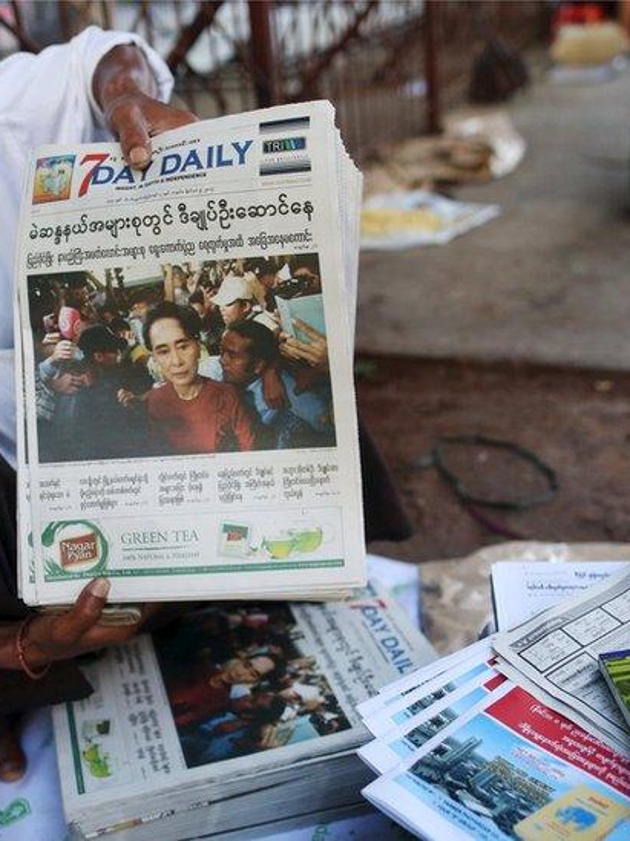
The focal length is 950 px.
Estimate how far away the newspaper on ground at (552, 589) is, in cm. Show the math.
Opposite edges: (488, 572), (627, 566)
Actual size ~ 18.6 cm
Apparent size = sqrt((627 - 488)**2 + (572 - 566)**2) = 139 px
Distance = focal length * actual size / apparent size = 950 * 18.6 / 139 = 127.1 cm
